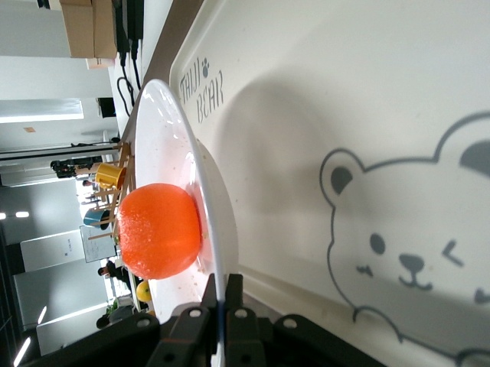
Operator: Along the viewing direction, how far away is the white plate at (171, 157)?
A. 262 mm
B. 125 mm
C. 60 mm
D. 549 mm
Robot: A. 262 mm
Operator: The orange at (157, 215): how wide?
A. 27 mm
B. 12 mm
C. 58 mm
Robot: C. 58 mm
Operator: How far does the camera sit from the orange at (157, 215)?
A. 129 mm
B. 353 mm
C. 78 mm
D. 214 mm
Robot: D. 214 mm
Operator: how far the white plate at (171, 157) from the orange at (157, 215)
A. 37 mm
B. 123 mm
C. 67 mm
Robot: C. 67 mm
